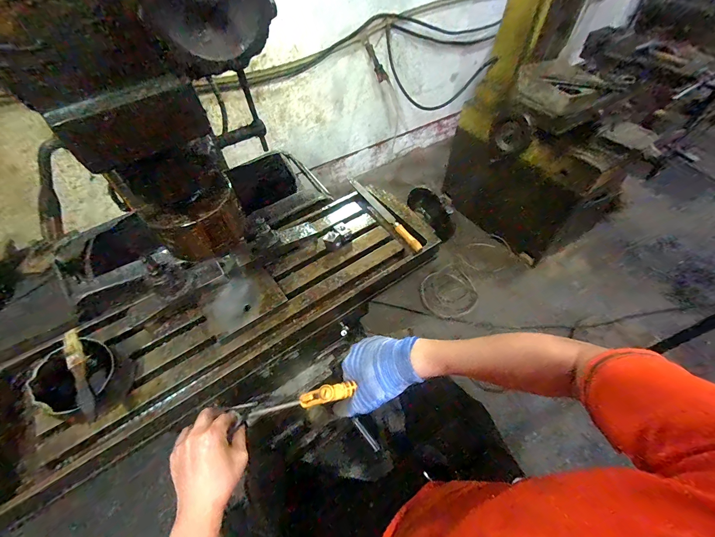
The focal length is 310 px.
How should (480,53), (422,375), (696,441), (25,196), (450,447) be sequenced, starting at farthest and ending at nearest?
1. (480,53)
2. (25,196)
3. (450,447)
4. (422,375)
5. (696,441)

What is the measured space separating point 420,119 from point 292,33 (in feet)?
3.220

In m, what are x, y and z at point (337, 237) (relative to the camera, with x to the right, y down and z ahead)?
(-0.041, -0.063, 0.612)

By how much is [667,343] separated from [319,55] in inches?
83.38

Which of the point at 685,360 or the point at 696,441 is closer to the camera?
the point at 696,441

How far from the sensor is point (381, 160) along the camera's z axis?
220.7 cm

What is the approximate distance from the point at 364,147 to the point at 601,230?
4.698 ft

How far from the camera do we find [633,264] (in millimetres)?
1450

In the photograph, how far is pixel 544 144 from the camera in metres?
1.261

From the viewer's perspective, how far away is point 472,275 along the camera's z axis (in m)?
1.628

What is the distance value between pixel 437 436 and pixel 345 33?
176.1 cm

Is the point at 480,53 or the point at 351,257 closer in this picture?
the point at 351,257

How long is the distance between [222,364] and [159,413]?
10.5 centimetres

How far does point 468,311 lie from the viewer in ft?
5.273

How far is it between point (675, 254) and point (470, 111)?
114.9 cm

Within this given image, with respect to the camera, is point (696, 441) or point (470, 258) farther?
point (470, 258)

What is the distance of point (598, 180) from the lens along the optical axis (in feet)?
4.313

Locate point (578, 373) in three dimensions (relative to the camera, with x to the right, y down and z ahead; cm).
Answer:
(24.6, 11.7, 34.0)

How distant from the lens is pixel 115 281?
0.558m

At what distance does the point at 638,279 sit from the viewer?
1472mm

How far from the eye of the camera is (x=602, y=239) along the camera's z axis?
56.75 inches

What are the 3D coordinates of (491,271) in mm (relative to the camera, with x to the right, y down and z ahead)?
(737, 18, 1672)

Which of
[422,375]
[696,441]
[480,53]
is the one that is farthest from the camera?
[480,53]
